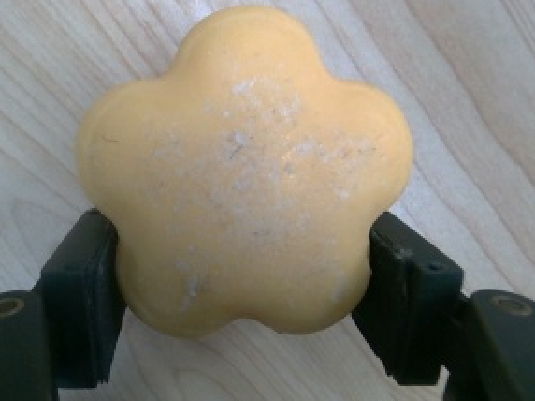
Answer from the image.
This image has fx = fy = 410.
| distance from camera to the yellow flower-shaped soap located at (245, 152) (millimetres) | 71 |
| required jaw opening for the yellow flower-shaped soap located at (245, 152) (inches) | 2.5 |
